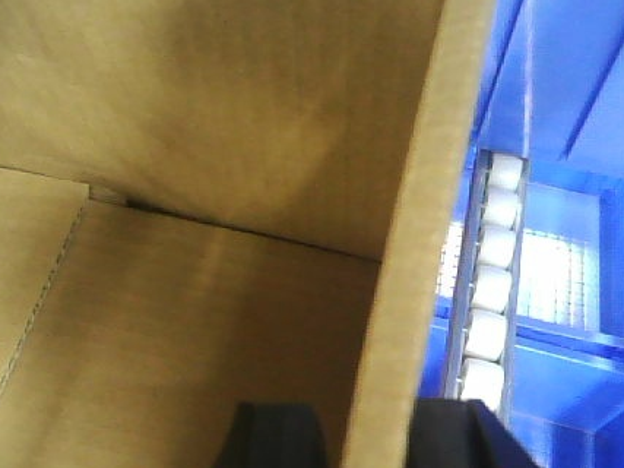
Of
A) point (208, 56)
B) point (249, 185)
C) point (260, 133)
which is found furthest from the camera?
point (249, 185)

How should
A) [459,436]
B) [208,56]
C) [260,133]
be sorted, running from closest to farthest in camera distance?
[459,436], [208,56], [260,133]

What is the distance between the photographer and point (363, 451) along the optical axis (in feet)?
0.299

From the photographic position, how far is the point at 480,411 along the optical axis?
0.101 meters

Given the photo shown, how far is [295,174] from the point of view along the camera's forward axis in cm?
25.1

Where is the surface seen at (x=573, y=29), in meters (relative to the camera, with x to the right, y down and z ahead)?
(0.161, -0.126, 0.442)

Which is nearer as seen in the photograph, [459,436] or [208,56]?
[459,436]

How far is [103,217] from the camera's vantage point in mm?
326

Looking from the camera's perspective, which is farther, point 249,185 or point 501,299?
point 501,299

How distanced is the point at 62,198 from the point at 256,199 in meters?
0.093

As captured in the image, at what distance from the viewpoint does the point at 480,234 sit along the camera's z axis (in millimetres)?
503

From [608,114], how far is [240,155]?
321 mm

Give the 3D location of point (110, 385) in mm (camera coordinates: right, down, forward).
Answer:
(-74, 56, 270)

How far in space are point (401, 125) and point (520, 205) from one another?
34.1 cm

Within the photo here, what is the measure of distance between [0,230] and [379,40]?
0.667 feet

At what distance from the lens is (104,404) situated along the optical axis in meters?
0.270

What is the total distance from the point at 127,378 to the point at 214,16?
0.148 meters

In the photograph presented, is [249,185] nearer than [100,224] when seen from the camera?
Yes

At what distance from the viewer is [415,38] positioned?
172mm

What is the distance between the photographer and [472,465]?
9.1 centimetres

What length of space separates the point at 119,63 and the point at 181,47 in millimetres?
27

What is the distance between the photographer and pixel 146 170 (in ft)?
0.926

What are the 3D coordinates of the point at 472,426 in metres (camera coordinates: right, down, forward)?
(0.022, 0.026, 0.097)
